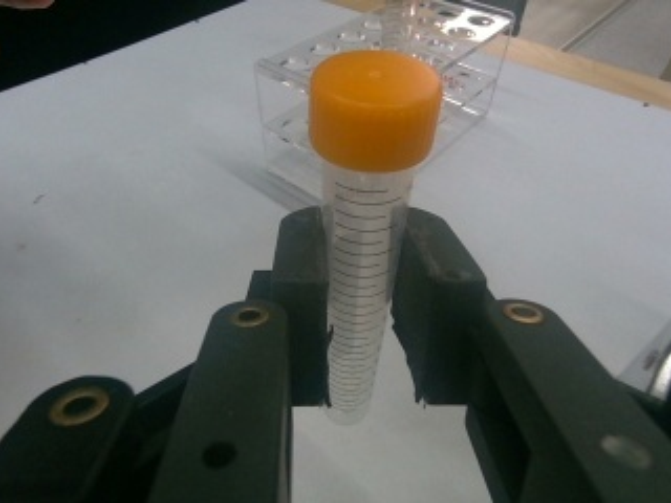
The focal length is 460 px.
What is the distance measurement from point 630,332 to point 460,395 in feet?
0.587

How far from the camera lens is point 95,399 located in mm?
59

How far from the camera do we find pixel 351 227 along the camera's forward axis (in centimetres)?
7.9

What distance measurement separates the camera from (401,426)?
18.6cm

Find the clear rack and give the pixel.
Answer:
(302, 72)

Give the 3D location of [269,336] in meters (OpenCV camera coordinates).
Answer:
(-0.010, 0.013, 0.067)

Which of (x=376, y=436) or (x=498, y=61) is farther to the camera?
(x=498, y=61)

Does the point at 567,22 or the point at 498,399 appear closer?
the point at 498,399

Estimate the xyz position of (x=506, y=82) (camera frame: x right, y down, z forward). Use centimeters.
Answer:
(14.1, -14.0, 37.8)

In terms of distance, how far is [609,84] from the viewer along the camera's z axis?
1.380 feet

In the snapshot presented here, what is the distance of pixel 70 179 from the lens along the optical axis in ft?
0.947

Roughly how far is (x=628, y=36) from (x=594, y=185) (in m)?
2.369

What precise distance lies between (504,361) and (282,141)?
0.254 meters

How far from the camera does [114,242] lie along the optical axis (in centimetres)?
25.2

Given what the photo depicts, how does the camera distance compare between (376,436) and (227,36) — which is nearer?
(376,436)

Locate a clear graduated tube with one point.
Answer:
(365, 304)

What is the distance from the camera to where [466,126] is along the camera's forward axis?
0.331 m

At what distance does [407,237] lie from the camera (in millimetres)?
91

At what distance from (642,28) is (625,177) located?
249.7 cm
